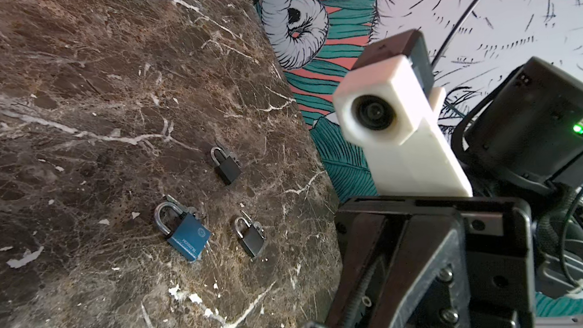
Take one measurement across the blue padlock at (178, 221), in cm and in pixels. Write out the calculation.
True span ≈ 6.3 cm
Edge pixels: (159, 204), (205, 245)
Apparent span = √((205 − 159)² + (245 − 204)²) = 62 px
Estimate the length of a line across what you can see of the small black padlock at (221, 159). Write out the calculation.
True span ≈ 5.2 cm
Edge pixels: (213, 147), (235, 179)
Apparent span = √((235 − 213)² + (179 − 147)²) = 39 px
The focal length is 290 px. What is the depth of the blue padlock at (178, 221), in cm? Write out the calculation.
Depth = focal length × true span / apparent span = 290 × 6.3 / 62 = 29.5 cm
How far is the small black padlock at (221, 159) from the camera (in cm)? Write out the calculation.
Depth = focal length × true span / apparent span = 290 × 5.2 / 39 = 38.7 cm
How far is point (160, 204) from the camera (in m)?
0.30
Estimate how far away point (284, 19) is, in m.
0.76
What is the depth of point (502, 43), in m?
0.55
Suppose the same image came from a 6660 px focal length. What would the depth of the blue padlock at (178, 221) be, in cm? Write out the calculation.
Depth = focal length × true span / apparent span = 6660 × 6.3 / 62 = 676.7 cm
